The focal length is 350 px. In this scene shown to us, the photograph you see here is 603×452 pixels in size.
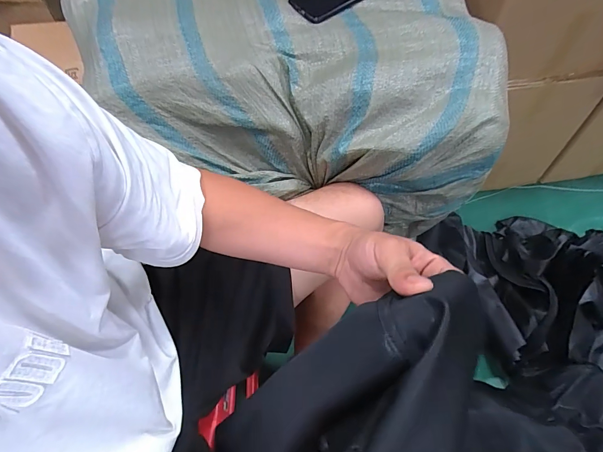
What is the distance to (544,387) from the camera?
75.6cm

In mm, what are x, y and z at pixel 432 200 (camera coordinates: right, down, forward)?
(229, -43, 618)

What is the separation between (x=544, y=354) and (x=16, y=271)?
0.984 m

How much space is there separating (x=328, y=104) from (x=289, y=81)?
3.06 inches

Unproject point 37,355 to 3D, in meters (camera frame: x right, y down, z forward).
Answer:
(-0.174, 0.086, 0.231)

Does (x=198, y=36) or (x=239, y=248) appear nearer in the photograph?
(x=239, y=248)

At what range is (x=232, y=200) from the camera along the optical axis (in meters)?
0.404

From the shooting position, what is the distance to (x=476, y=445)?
56.0 centimetres

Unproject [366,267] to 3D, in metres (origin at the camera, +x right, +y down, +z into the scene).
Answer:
(0.057, 0.036, 0.302)

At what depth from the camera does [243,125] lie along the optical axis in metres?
0.577

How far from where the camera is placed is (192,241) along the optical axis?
14.77 inches

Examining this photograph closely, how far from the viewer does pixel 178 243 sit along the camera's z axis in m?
0.348

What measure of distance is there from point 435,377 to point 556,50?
98.1 cm

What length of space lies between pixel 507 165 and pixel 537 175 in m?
0.115

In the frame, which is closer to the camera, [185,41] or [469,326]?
[469,326]

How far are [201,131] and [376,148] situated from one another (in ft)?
0.962

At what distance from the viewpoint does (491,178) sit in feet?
3.972

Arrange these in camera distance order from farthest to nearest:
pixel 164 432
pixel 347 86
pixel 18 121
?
pixel 347 86, pixel 164 432, pixel 18 121

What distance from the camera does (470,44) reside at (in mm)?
539

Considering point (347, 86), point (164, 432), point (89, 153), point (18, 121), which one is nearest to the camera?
point (18, 121)

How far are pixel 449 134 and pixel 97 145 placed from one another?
0.434 m

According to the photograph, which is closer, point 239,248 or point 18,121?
point 18,121

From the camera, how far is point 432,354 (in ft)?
0.727
